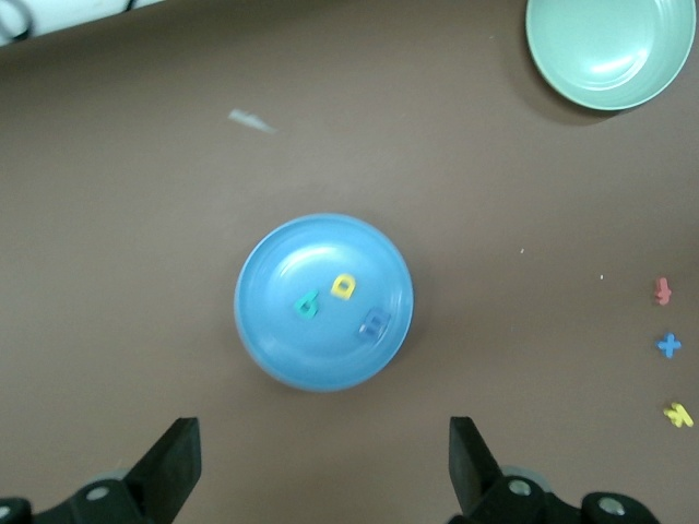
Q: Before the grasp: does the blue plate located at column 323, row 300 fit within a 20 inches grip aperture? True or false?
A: true
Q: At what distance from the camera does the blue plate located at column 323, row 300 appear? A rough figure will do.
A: 49 centimeters
